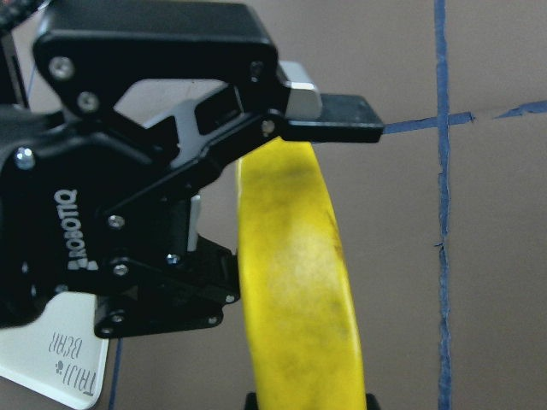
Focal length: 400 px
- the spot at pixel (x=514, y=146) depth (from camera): 31.7cm
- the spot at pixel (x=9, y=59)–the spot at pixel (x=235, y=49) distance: 8.1cm
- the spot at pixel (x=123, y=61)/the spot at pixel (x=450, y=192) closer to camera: the spot at pixel (x=123, y=61)
